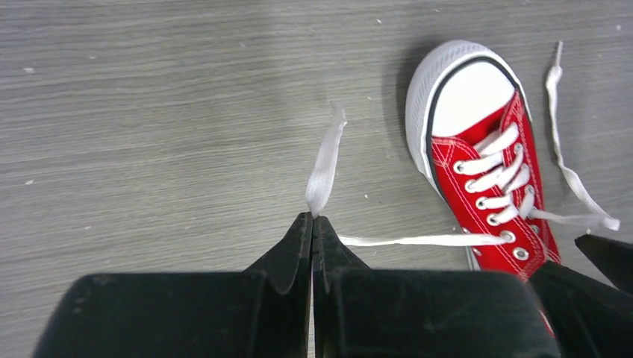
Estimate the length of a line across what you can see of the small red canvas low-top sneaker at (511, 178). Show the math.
Real size ≈ 16.6 cm
Edges: (468, 42), (539, 266)
Size in the image = √((539 − 468)² + (266 − 42)²) = 235 px
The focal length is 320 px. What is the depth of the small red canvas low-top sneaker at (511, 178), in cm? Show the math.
Depth = focal length × real size / size in the image = 320 × 16.6 / 235 = 22.6 cm
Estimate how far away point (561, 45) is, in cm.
25.9
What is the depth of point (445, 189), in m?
0.241
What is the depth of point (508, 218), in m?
0.227
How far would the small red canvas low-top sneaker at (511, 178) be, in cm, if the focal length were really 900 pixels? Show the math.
Depth = focal length × real size / size in the image = 900 × 16.6 / 235 = 63.6 cm
